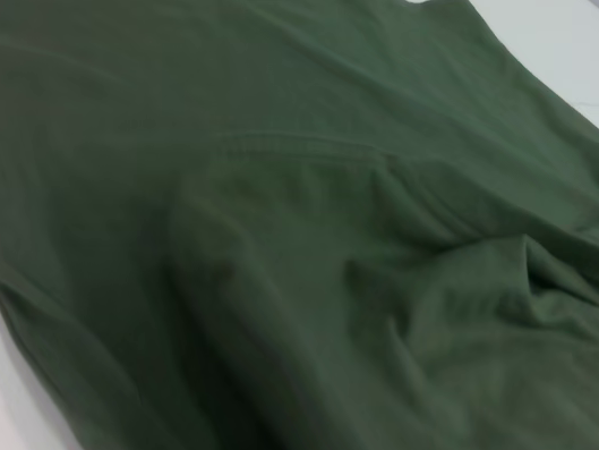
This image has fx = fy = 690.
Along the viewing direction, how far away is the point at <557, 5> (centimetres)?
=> 85.3 centimeters, roughly.
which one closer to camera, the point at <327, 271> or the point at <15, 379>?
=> It looks like the point at <15, 379> is nearer.
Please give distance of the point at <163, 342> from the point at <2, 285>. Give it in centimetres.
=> Around 6.0 centimeters.
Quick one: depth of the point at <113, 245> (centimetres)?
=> Somewhere near 27.6 centimeters.
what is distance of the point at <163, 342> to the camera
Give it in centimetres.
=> About 25.3 centimeters from the camera.
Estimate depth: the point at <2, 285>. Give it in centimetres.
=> 24.1 centimeters.
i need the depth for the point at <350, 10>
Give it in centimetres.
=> 55.3 centimeters or so.
